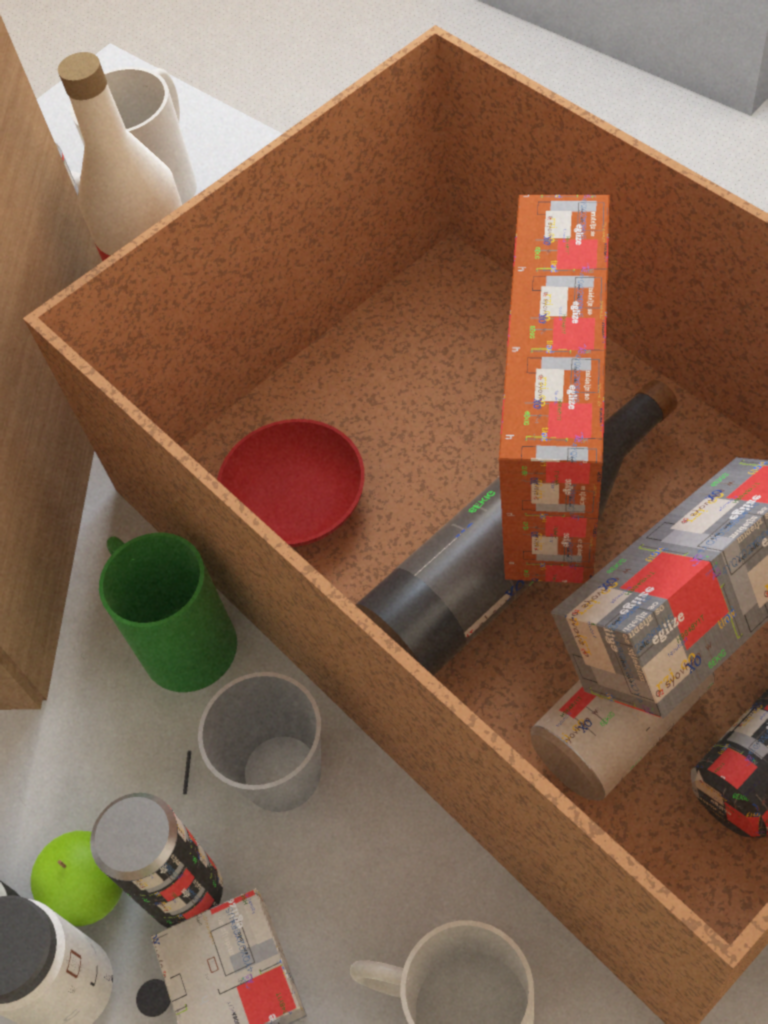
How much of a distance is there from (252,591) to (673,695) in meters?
0.297

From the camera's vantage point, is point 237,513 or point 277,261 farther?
point 277,261

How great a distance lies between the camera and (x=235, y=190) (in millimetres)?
894

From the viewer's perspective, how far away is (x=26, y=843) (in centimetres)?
86.4

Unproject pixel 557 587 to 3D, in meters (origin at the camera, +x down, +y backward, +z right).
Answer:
(0.058, -0.923, 0.132)

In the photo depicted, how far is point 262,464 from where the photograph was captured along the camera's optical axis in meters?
1.002

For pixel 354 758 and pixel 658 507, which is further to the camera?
pixel 658 507

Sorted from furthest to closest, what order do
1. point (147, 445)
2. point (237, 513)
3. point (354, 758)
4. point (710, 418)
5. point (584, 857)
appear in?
point (710, 418)
point (354, 758)
point (147, 445)
point (237, 513)
point (584, 857)

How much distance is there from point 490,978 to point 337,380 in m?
0.508

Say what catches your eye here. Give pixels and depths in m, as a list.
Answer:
- coin (153, 998): 0.796 m
- box (675, 596): 0.733 m

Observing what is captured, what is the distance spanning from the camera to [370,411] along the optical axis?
3.381ft

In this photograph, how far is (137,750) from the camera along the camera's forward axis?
0.892 meters

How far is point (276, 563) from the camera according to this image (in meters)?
0.735

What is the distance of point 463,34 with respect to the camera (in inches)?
100.44

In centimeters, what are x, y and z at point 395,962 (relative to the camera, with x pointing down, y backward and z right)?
(29.5, -79.4, 0.8)

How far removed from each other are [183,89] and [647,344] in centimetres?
59.9

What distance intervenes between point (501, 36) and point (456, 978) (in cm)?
219.0

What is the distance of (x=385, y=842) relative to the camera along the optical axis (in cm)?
83.7
